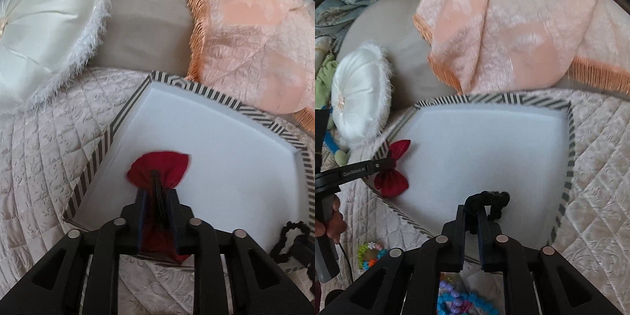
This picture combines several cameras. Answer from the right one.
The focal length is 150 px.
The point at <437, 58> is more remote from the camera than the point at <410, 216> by eighty-eight millimetres.
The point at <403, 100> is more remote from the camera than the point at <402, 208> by two hundred seventy-nine millimetres.
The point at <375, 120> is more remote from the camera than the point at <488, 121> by one hundred seventeen millimetres.
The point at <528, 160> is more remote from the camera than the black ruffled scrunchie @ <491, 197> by fifty-two millimetres.
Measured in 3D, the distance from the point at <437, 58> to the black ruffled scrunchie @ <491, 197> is three hundred fourteen millimetres.
